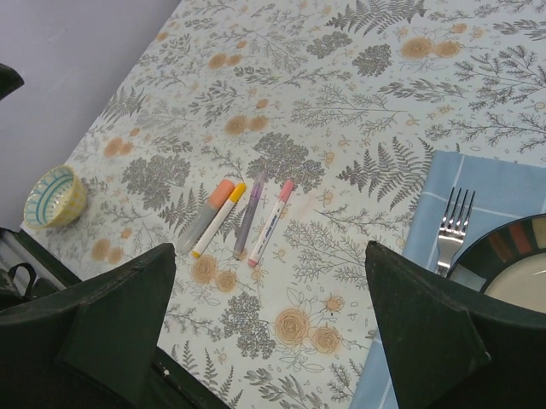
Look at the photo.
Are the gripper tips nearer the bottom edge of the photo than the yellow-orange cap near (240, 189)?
yes
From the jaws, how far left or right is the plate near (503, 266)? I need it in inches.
8.3 in to the right
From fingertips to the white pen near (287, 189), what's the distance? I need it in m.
0.298 m
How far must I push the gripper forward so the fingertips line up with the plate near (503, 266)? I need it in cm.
7.4 cm
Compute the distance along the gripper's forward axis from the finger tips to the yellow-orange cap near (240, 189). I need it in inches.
9.8 in
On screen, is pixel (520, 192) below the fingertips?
no
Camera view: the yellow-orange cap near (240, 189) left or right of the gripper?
left
